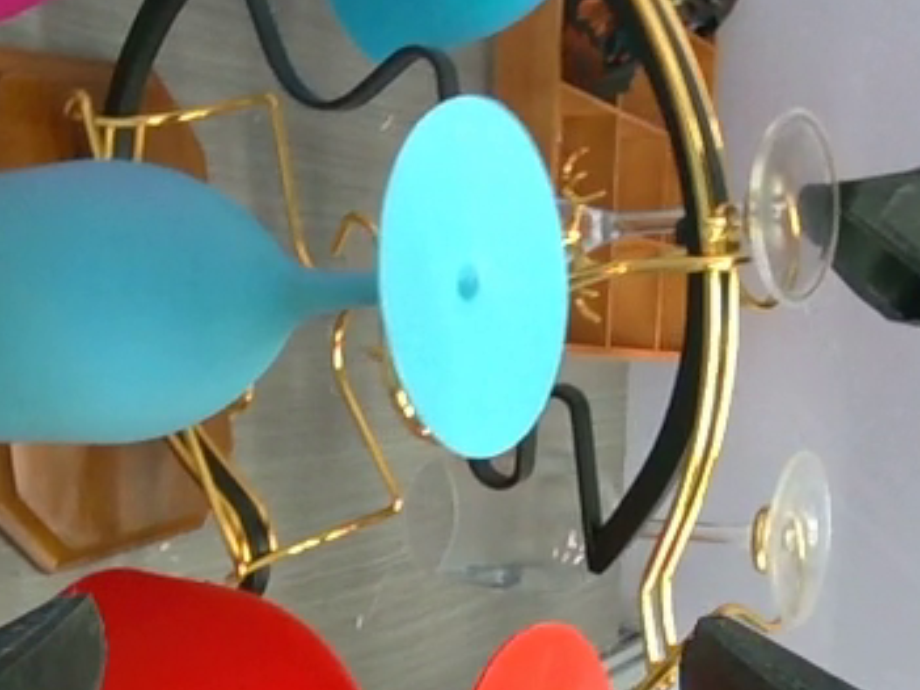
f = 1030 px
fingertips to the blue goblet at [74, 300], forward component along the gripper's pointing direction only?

0.116 m

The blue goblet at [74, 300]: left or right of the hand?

left

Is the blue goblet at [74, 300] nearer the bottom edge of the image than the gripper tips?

no

